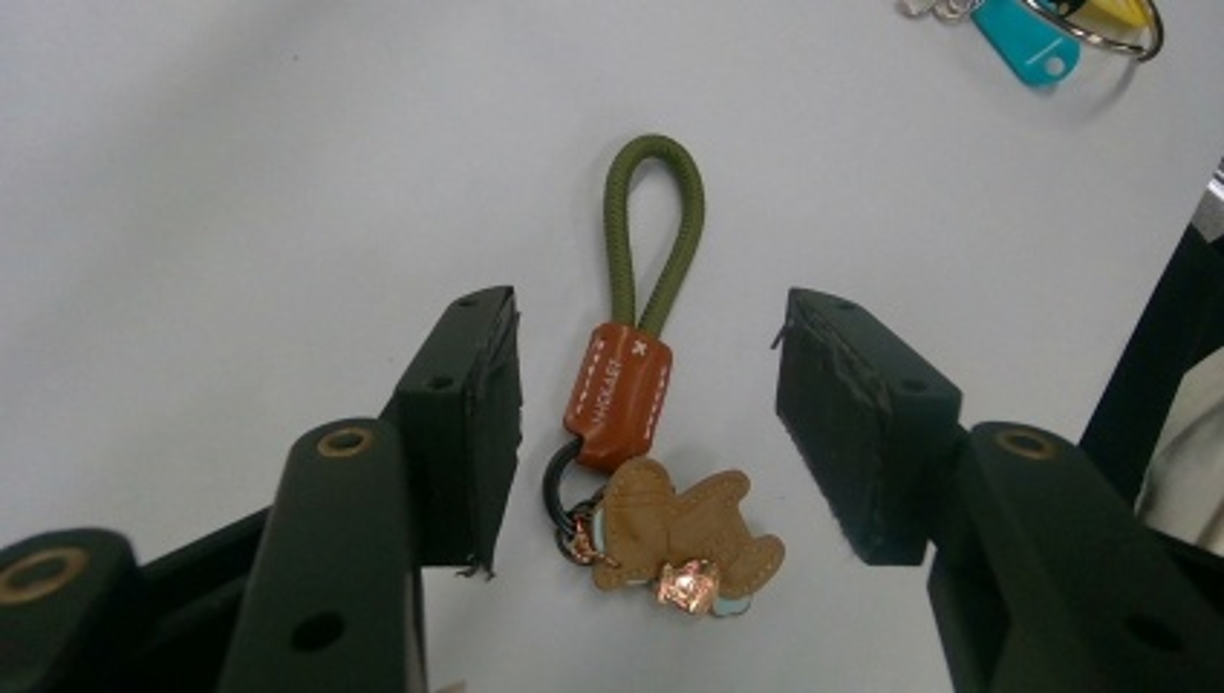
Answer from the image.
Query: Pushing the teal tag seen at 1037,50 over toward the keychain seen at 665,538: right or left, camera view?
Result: Left.
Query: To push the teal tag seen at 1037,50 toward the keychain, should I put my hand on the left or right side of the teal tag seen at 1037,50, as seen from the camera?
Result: Right.
